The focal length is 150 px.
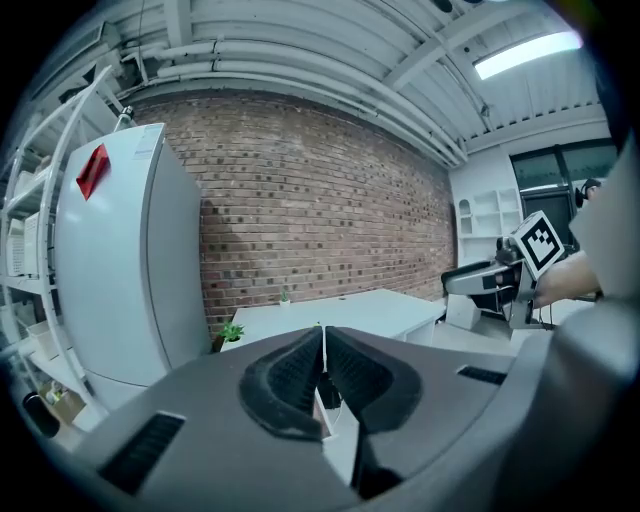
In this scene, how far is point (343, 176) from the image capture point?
1162 millimetres

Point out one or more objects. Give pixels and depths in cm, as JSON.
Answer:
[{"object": "brick wall", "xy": [320, 201], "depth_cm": 108.8}]

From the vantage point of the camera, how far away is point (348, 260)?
1197 mm

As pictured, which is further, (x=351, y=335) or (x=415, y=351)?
(x=351, y=335)

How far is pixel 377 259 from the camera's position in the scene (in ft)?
4.324

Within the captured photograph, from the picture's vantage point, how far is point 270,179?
941 millimetres

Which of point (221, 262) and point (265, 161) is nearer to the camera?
point (221, 262)

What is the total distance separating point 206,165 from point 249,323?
3.366 ft

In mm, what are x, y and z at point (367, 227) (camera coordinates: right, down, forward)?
(408, -243, 1264)

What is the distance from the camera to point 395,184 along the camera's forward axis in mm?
1407

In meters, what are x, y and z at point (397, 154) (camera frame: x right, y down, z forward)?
(0.889, -1.169, 1.439)

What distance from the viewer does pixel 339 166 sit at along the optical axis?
3.761 ft

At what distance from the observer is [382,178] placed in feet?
4.377

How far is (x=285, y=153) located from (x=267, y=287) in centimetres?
97.0

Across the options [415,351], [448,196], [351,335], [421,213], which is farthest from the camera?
[448,196]

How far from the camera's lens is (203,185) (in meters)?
0.772

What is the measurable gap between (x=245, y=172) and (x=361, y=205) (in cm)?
93.6

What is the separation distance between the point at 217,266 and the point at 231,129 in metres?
0.982
